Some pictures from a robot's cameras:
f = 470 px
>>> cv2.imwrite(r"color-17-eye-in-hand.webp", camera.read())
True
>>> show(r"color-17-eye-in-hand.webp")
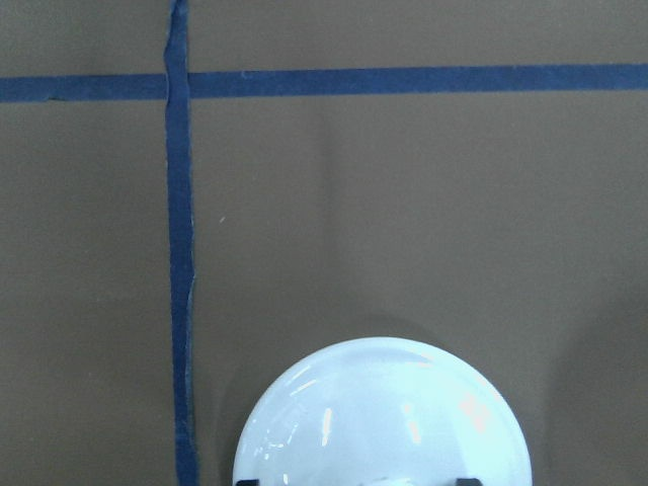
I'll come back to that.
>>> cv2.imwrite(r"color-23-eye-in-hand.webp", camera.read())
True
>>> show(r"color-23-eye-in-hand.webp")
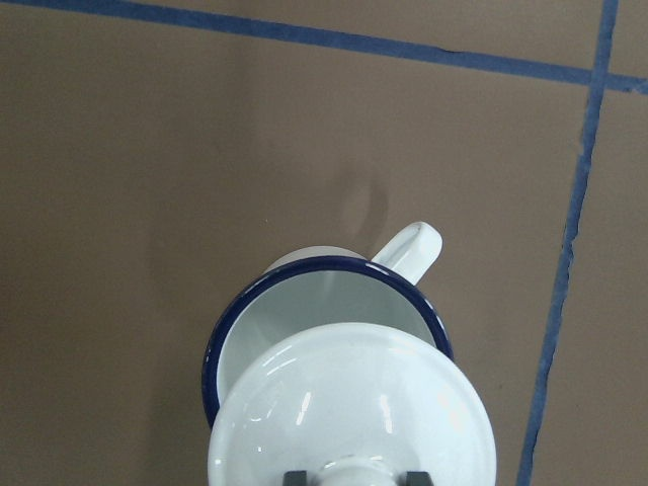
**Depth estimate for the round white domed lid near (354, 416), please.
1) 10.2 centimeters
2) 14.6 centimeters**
2

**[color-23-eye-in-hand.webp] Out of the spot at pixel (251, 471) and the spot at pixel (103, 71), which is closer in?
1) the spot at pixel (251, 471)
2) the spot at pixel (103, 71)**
1

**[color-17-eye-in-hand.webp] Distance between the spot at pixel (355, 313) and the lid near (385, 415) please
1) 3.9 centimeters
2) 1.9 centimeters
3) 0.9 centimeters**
1

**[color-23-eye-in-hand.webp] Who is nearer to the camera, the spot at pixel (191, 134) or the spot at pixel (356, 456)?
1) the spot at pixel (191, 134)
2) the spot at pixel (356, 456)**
2

